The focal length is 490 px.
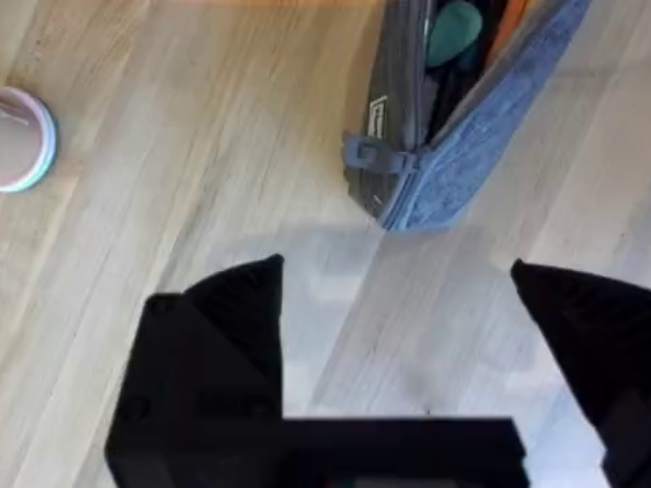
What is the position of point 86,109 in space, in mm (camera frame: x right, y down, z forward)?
(-185, -104, 369)

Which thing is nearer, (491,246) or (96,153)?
(491,246)

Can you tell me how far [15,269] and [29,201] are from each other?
55 mm

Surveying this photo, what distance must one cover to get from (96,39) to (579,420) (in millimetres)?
437

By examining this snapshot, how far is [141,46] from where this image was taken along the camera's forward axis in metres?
0.37

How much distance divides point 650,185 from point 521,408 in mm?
165

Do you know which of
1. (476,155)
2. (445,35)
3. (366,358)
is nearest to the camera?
(476,155)

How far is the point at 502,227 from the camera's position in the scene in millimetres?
340

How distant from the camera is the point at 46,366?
36.7 centimetres

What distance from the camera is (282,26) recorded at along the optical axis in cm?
35.8

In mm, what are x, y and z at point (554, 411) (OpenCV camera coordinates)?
(148, 109, 333)

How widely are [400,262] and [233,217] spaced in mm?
123

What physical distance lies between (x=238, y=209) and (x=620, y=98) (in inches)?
10.35

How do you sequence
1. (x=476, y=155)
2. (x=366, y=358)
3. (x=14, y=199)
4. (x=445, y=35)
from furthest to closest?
1. (x=14, y=199)
2. (x=366, y=358)
3. (x=445, y=35)
4. (x=476, y=155)

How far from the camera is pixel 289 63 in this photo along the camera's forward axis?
356mm

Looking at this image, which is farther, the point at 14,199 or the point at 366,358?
the point at 14,199

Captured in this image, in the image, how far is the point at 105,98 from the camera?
1.208 ft

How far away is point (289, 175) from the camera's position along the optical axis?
0.35 meters

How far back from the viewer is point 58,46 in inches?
14.67

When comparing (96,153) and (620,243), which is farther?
(96,153)

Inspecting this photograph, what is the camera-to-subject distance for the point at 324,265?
35.0 centimetres

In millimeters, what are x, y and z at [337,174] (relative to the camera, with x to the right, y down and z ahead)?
(8, -49, 351)

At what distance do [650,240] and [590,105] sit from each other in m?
0.10
